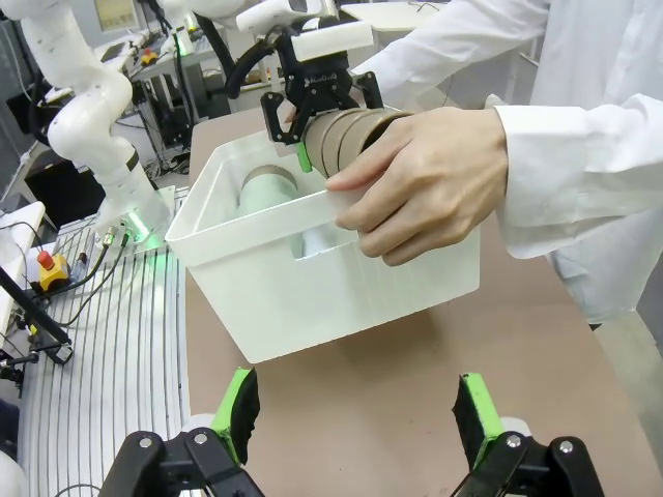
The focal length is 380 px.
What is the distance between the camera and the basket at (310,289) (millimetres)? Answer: Roughly 343 millimetres.
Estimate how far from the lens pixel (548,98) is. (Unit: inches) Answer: Roughly 19.8 inches.
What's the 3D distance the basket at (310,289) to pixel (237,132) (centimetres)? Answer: Roughly 70.4 centimetres.
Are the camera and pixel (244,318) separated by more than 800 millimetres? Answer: No.
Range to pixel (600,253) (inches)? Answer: Roughly 19.3 inches.
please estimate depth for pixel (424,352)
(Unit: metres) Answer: Roughly 0.488 metres.
